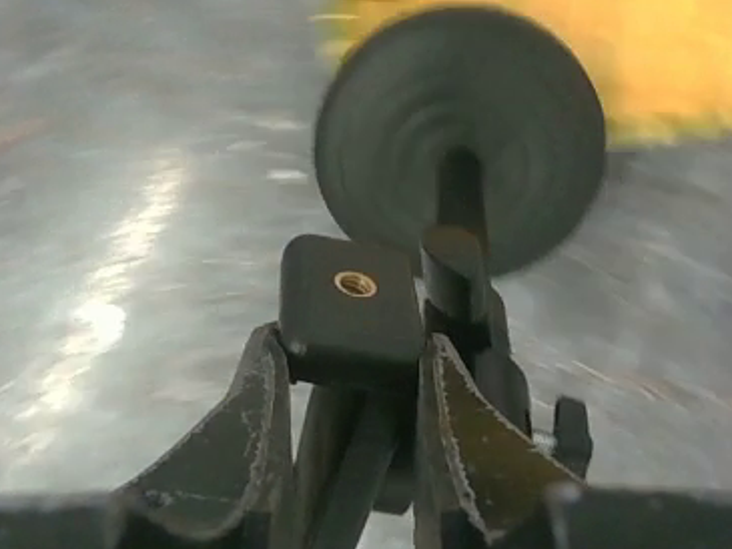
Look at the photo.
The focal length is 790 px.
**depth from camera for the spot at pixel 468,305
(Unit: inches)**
roughly 6.7 in

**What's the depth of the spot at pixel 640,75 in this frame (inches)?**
roughly 12.5 in

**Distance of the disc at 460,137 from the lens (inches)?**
roughly 11.9 in

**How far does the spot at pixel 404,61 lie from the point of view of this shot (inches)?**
roughly 11.6 in

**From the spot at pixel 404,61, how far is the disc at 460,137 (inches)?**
roughly 1.4 in

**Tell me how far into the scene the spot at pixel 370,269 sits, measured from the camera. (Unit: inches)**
roughly 5.8 in

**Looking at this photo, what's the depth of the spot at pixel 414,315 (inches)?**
roughly 5.6 in

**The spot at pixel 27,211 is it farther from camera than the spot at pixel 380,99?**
yes

